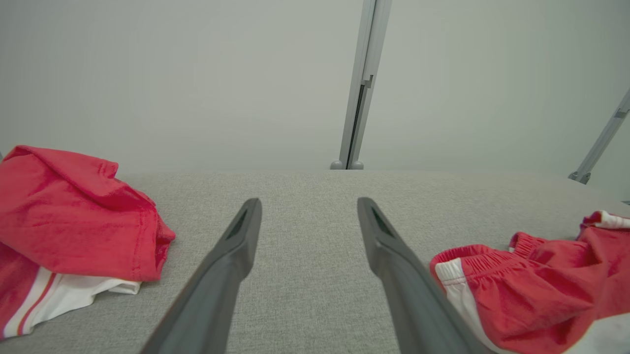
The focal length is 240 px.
1. Give me the depth of the garment at (536, 280).
1: 17.3 cm 2: 11.5 cm
1: 17.3 cm
2. Say whether the spot at pixel (131, 131) is located less than 40 cm from the camera that shot this.
1: Yes 2: No
2: No
3. Quick one: the spot at pixel (193, 76) nearer the lens than the spot at pixel (580, 118)?
1: Yes 2: No
1: Yes
